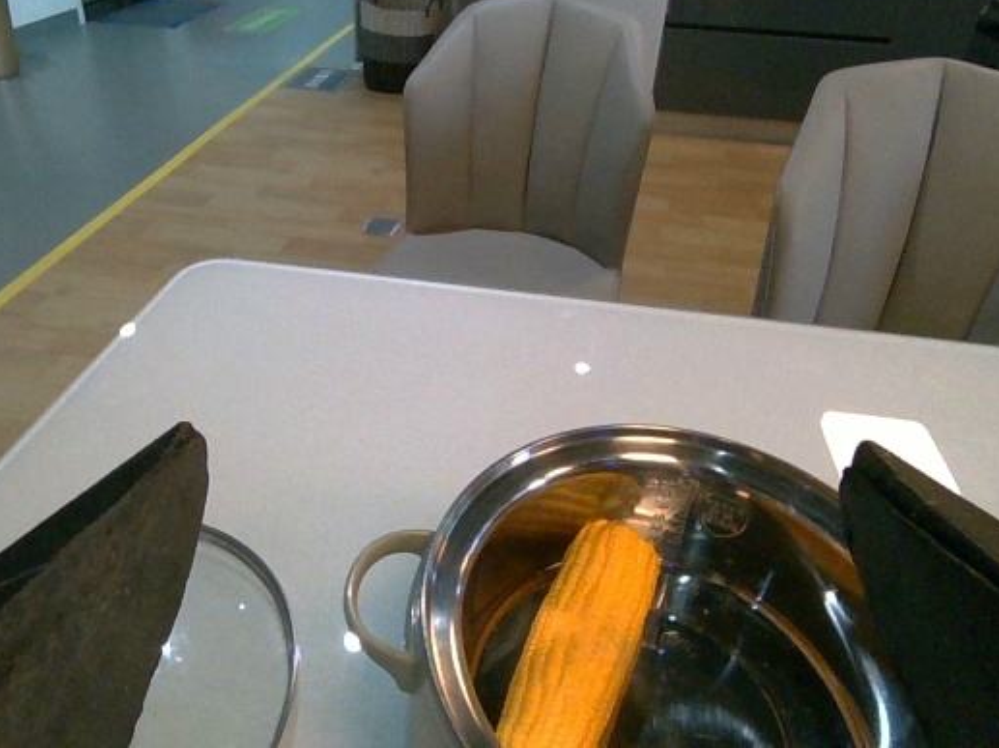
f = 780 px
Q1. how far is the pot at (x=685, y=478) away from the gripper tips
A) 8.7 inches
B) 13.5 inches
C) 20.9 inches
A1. B) 13.5 inches

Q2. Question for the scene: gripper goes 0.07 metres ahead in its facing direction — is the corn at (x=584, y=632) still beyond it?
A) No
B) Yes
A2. B) Yes

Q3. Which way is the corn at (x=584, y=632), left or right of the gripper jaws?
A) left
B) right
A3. B) right

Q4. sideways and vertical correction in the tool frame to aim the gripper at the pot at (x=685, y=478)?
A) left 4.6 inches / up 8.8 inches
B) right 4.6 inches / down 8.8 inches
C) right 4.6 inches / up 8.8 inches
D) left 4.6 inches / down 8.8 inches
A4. B) right 4.6 inches / down 8.8 inches

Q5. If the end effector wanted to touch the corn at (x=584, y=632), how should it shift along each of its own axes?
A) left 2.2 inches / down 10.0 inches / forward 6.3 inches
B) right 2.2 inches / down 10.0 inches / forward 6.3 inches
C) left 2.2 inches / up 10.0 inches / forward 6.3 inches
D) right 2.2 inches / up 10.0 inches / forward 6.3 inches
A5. B) right 2.2 inches / down 10.0 inches / forward 6.3 inches

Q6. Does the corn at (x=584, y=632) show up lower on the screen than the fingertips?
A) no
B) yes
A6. B) yes

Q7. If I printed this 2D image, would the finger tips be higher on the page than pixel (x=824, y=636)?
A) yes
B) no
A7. A) yes

